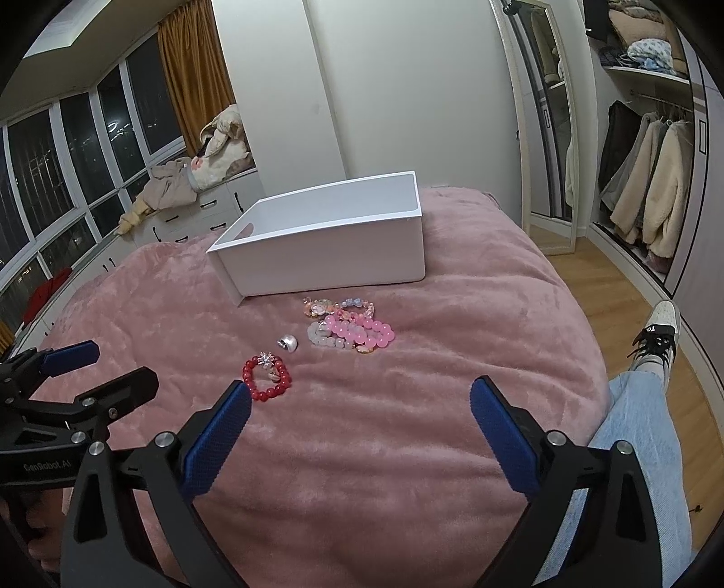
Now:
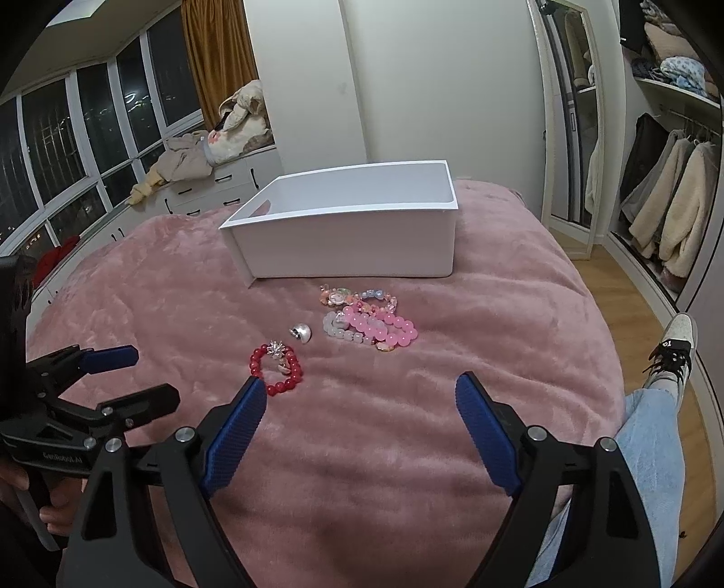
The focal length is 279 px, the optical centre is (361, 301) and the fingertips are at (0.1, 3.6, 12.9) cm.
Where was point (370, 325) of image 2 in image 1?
[350, 331]
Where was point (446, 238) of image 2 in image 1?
[416, 244]
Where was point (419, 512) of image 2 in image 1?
[405, 498]
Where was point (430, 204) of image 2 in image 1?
[398, 213]
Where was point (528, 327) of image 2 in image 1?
[498, 319]
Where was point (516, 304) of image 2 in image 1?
[485, 299]
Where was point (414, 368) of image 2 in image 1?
[392, 366]
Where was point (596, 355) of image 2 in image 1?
[569, 339]
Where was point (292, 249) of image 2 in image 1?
[275, 267]
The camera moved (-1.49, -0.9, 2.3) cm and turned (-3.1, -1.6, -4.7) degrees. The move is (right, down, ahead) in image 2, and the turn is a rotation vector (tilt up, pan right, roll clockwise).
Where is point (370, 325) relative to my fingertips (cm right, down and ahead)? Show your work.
Match in image 1: (350, 331)
Lens distortion: small
Without the rotation = (350, 331) rotated by (3.1, 1.6, 4.7) degrees = (356, 315)
Shift in x = 356 - 370 = -14 px
Pixels from centre = 356 - 361 = -5 px
Depth = (focal length * move right - pixels from centre * move ahead) / shift = (279 * (-1.49) - (-5) * 2.3) / (-14) = (-415.71 - (-11.5)) / (-14) = -404.21 / (-14) = 28.9 cm
Right of the camera = (x - centre x) * depth / focal length = (370 - 361) * 28.9 / 279 = 0.9 cm
Down from the camera = (y - centre y) * depth / focal length = (325 - 301) * 28.9 / 279 = 2.5 cm
Offset = (right, down, depth) - fingertips = (0.9, 2.5, 28.9) - (0.1, 3.6, 12.9) = (0.8, -1.1, 16.0) cm
Between the fingers? no
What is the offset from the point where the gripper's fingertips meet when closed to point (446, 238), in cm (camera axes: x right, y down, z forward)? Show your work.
Match in image 1: (416, 244)
Lens distortion: too large to triangulate
Estimated depth: about 28.2 cm
Right of the camera: about 9.1 cm
Down from the camera: about -6.7 cm
Offset = (right, down, depth) - fingertips = (9.1, -6.7, 28.2) - (0.1, 3.6, 12.9) = (9.0, -10.3, 15.3) cm
Between the fingers? no
